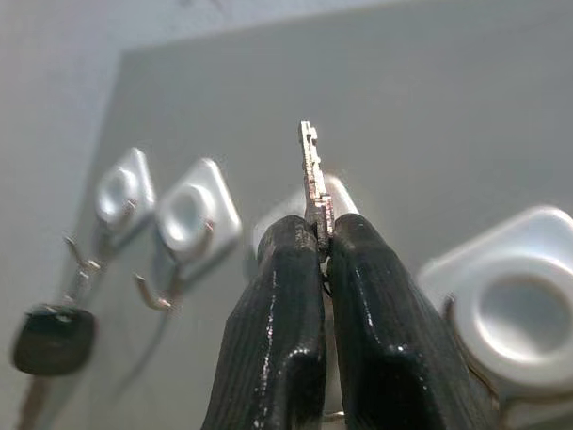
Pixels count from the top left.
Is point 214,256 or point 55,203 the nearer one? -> Point 214,256
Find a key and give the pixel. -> 313,177
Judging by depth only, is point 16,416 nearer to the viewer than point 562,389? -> No
